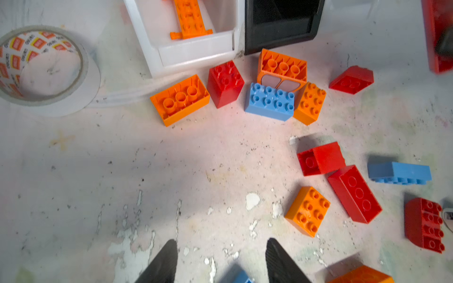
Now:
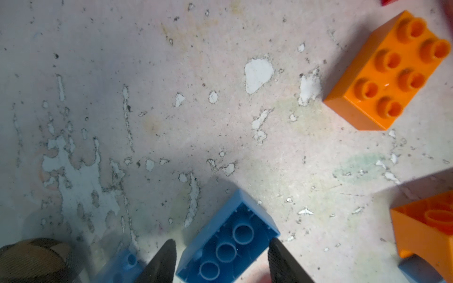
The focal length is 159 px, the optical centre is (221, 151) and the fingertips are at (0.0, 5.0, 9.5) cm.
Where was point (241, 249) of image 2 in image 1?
out of view
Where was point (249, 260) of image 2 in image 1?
out of view
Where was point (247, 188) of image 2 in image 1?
[246, 269]
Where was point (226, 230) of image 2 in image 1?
out of view
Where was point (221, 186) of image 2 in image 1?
[230, 268]
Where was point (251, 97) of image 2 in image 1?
[249, 212]
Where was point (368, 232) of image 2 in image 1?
out of view
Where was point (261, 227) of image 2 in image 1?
out of view
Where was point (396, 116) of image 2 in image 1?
[315, 232]
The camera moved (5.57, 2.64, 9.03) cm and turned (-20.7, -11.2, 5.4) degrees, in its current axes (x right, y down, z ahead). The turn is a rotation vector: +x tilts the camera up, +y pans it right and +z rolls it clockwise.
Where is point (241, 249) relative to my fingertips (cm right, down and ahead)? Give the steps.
Same point in image 1: out of view, so can't triangulate
Estimated depth ≈ 9.9 cm
Right of the camera ≈ 1.3 cm
Down from the camera ≈ 5.7 cm
Offset = (right, down, depth) - fingertips = (1.3, 5.7, 9.9) - (0.0, 5.0, 9.5) = (1.3, 0.7, 0.4) cm
Is that point where the fingertips would close? yes
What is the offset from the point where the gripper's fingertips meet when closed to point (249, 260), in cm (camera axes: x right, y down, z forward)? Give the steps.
Same point in image 1: out of view, so can't triangulate
Estimated depth ≈ 9.5 cm
Right of the camera ≈ 1.7 cm
Down from the camera ≈ 6.1 cm
Offset = (right, down, depth) - fingertips = (1.7, 6.1, 9.5) - (0.0, 5.0, 9.5) = (1.7, 1.1, 0.0) cm
Is that point where the fingertips would close? yes
